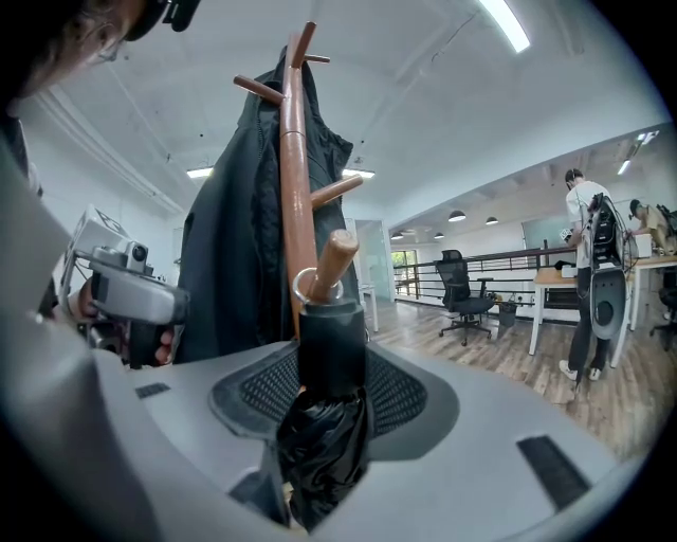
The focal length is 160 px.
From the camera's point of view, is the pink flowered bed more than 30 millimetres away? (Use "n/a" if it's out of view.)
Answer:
n/a
How do pixel (425, 231) and the low peg @ (336, 259) compare, which is closer to the camera? (Use "n/a" if it's out of view.)
Answer:
low peg @ (336, 259)
Report the depth value at the folded black umbrella. Report lengths in mm. A rough figure will do. Digits only. (Use "n/a" if it's out of view.)
Answer:
85
